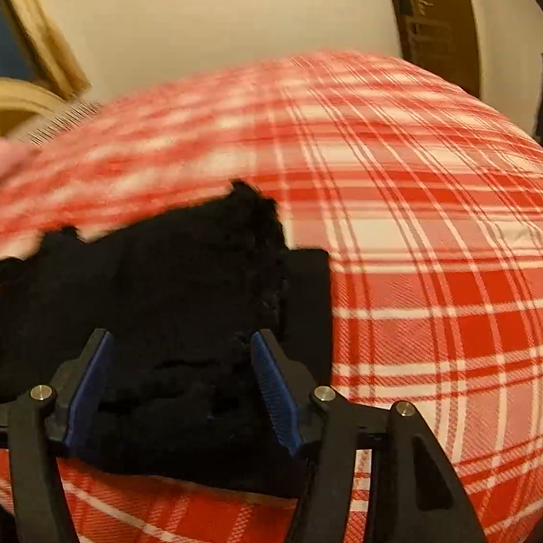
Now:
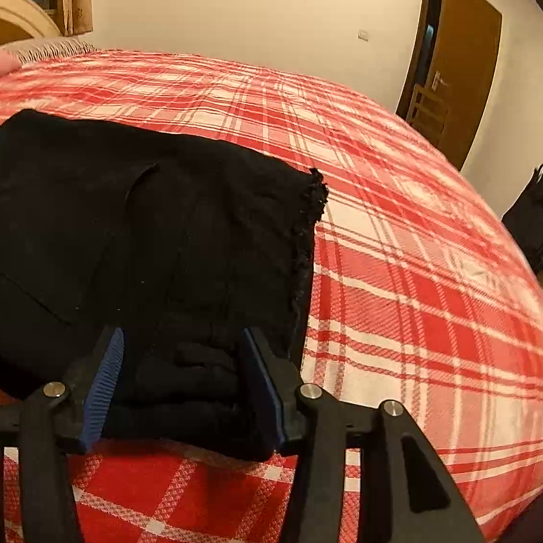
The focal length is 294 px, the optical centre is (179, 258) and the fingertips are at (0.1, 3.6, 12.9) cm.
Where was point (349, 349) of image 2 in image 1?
[378, 388]
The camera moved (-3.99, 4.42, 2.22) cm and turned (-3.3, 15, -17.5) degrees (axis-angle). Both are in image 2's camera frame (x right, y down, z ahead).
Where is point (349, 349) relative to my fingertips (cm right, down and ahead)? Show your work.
Same point in image 1: (378, 388)
Lens distortion: too large to triangulate
Estimated depth ≈ 13.7 cm
Right of the camera ≈ 9.3 cm
Down from the camera ≈ 5.0 cm
Offset = (right, down, depth) - fingertips = (9.3, 5.0, 13.7) - (0.1, 3.6, 12.9) = (9.2, 1.4, 0.8) cm
Would closing now pinch that exact spot? no
